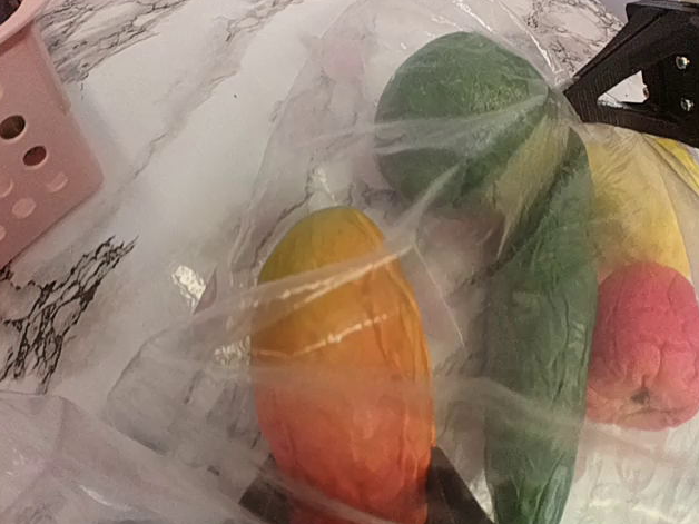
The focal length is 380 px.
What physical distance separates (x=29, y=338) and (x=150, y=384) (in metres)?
0.053

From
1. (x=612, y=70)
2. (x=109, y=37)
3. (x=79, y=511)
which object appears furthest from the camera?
(x=109, y=37)

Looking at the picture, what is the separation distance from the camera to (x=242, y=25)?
16.7cm

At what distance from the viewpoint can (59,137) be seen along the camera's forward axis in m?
0.086

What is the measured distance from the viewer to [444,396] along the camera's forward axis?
0.413ft

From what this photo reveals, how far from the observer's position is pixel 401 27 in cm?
19.3

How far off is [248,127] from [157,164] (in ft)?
0.134

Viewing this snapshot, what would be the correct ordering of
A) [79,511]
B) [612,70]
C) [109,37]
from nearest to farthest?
1. [79,511]
2. [612,70]
3. [109,37]

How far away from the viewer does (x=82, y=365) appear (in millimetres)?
104

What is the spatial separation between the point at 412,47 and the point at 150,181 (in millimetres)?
155

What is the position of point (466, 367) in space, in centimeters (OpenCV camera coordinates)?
(4.3, 3.9, 13.0)

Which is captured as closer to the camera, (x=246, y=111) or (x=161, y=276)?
(x=161, y=276)

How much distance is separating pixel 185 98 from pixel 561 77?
0.799 feet

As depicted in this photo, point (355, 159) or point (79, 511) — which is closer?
point (79, 511)

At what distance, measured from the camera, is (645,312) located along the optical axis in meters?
0.105

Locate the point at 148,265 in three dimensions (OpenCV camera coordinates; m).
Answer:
(-0.071, 0.001, 0.121)

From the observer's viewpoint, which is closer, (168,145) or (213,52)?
(168,145)

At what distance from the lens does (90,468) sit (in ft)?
0.306

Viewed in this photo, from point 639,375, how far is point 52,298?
0.698 ft

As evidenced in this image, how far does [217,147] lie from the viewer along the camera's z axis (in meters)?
0.141

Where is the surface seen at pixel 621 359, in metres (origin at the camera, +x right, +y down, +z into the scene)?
(0.096, 0.034, 0.105)

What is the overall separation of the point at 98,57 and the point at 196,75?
6.1cm

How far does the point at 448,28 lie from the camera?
8.00 inches
